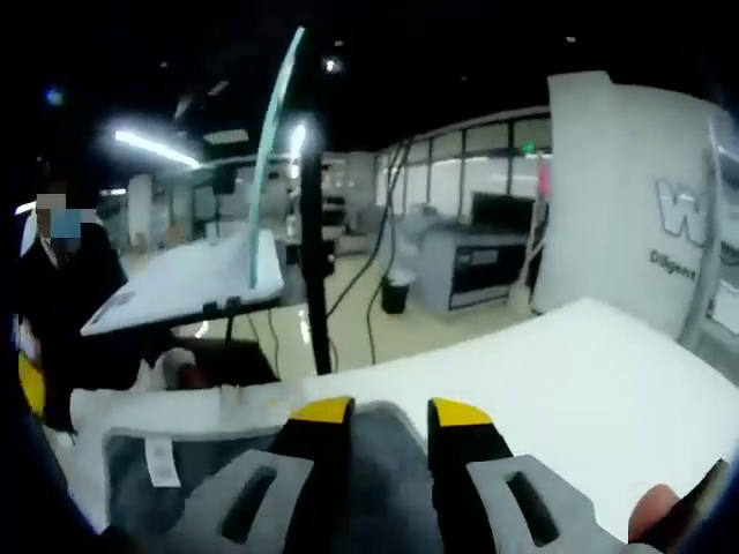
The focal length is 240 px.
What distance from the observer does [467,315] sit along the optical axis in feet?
7.058

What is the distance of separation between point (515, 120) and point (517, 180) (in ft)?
3.067

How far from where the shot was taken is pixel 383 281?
211.2cm

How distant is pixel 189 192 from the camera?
9.221 feet

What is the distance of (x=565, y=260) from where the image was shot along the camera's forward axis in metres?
1.858

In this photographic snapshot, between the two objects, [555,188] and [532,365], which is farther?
[555,188]

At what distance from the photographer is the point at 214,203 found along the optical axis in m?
3.103

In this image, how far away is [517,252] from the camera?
2087 millimetres

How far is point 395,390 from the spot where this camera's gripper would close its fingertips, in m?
0.160

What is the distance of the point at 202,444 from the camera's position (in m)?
0.153

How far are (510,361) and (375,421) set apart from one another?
0.735 feet

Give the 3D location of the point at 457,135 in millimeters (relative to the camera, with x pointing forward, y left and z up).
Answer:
(3546, -1270, 2661)

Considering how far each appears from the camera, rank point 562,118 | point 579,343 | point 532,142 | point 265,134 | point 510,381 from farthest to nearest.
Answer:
point 532,142 > point 562,118 > point 579,343 > point 510,381 > point 265,134

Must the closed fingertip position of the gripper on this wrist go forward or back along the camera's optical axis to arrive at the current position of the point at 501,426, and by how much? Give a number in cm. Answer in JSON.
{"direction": "forward", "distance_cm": 8.5}

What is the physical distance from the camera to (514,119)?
249.3 cm

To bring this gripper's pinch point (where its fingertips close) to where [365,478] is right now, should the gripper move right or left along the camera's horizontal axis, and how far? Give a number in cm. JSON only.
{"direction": "left", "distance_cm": 2.8}

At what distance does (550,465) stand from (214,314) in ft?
1.148

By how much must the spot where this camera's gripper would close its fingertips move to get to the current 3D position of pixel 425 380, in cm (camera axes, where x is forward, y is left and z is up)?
(16.5, -4.0, -6.1)

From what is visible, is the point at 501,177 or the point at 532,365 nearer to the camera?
the point at 532,365

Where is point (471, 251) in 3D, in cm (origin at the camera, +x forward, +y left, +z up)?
(183.5, -68.3, 29.2)

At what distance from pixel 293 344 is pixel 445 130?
13.883 ft

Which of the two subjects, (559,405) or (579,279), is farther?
(579,279)

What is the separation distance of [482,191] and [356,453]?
3.922 m

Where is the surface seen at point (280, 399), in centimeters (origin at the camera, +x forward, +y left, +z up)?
(24.0, 11.9, -12.7)

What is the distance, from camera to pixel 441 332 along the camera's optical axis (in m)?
1.898

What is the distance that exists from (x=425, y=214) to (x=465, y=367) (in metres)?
2.093

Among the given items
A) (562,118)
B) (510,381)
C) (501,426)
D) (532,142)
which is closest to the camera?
(501,426)
